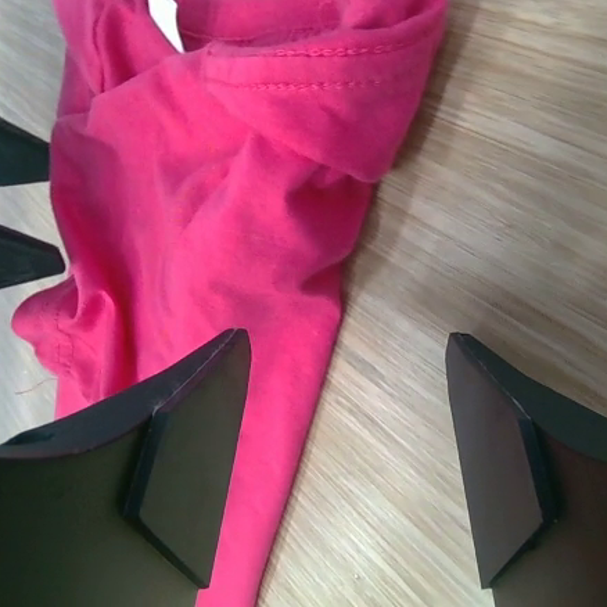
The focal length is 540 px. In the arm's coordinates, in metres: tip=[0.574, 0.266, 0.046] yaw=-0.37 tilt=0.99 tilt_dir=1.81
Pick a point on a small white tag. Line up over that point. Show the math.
Small white tag: at (164, 7)
Going straight down, the gripper lands at: (396, 325)
Error right in the image ≈ -0.089 m
Error up in the image ≈ 0.107 m
Image right, in the arm's axes = (cos(yaw), sin(yaw)) = (cos(-0.37), sin(-0.37)) = (0.932, -0.362)
Image up, in the arm's axes = (-sin(yaw), cos(yaw)) = (0.362, 0.932)
Move = error right · image right + error up · image up = -0.089 · (0.932, -0.362) + 0.107 · (0.362, 0.932) = (-0.044, 0.132) m
Goal = tip + move = (0.574, 0.266) + (-0.044, 0.132) = (0.530, 0.398) m
Length of the move = √((-0.044)² + 0.132²) = 0.139 m
Already lined up (within 0.02 m)? 0.139 ≥ 0.02, so no
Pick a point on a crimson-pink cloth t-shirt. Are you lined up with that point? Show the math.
Crimson-pink cloth t-shirt: at (284, 86)
Going straight down, the gripper lands at: (396, 325)
Error right in the image ≈ -0.007 m
Error up in the image ≈ 0.066 m
Image right, in the arm's axes = (cos(yaw), sin(yaw)) = (cos(-0.37), sin(-0.37)) = (0.932, -0.362)
Image up, in the arm's axes = (-sin(yaw), cos(yaw)) = (0.362, 0.932)
Move = error right · image right + error up · image up = -0.007 · (0.932, -0.362) + 0.066 · (0.362, 0.932) = (0.017, 0.064) m
Goal = tip + move = (0.574, 0.266) + (0.017, 0.064) = (0.591, 0.330) m
Length of the move = √(0.017² + 0.064²) = 0.066 m
Lined up (within 0.02 m)? 0.066 ≥ 0.02, so no
